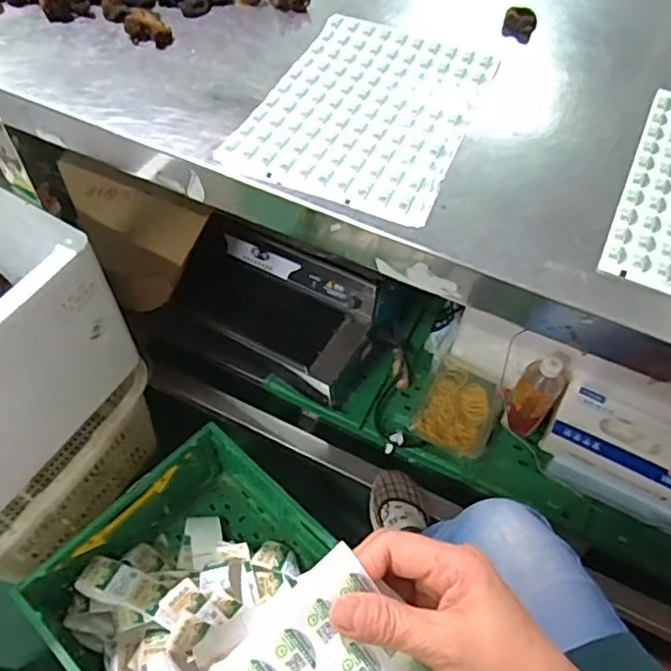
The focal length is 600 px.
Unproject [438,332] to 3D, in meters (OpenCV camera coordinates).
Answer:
(0.204, -0.006, 1.179)

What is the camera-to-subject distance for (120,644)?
0.96 m

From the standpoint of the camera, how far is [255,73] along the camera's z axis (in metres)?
0.65

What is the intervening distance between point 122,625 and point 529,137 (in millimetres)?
944

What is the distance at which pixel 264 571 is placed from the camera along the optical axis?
1.07 meters

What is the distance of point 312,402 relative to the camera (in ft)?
3.54

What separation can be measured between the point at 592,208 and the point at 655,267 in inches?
3.32

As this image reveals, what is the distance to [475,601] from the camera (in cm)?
28.4

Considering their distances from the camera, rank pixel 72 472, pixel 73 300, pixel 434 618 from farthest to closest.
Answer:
pixel 72 472
pixel 73 300
pixel 434 618

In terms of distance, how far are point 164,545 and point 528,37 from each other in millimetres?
1019

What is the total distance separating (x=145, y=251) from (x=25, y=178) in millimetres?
237

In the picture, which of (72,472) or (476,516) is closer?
(476,516)

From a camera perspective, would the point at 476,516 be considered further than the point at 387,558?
Yes

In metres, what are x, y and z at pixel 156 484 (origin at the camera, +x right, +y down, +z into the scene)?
(-0.310, 0.259, 1.029)

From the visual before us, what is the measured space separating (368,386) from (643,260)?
65.3 cm

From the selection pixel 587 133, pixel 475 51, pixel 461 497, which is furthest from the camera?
pixel 461 497

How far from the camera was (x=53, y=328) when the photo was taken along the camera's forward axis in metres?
0.79

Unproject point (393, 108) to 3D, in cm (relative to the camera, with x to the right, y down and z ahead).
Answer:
(6.0, -23.4, 61.8)

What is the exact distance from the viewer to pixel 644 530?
947mm

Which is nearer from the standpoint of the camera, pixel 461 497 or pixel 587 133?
pixel 587 133

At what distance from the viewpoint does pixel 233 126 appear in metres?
0.59

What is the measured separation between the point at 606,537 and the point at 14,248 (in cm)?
104.7

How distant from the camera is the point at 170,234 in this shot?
38.54 inches
